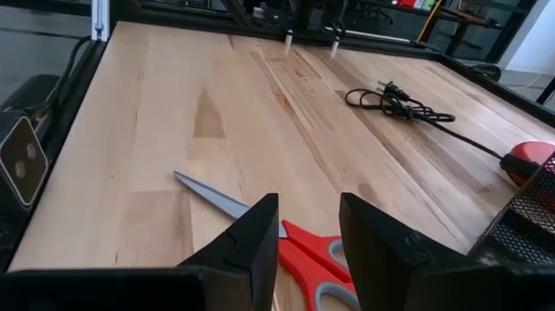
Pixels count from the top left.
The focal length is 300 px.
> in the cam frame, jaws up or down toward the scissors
Down, toward the scissors.
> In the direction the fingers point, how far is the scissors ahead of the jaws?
2.5 inches.
